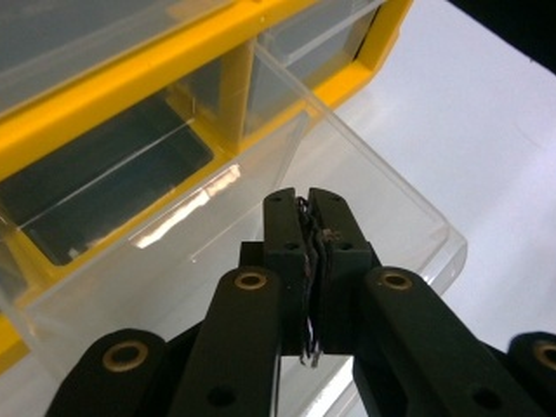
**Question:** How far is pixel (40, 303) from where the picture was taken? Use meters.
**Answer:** Pixel (40, 303) sits about 0.10 meters away.

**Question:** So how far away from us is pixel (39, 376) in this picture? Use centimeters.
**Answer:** Close to 17 centimeters.

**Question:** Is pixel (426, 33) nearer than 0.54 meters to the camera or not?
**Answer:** yes

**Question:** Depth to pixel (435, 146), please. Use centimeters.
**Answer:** About 28 centimeters from the camera.

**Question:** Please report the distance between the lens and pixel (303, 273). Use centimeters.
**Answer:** I'd estimate 8 centimeters.

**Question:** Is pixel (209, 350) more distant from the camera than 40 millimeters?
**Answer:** yes

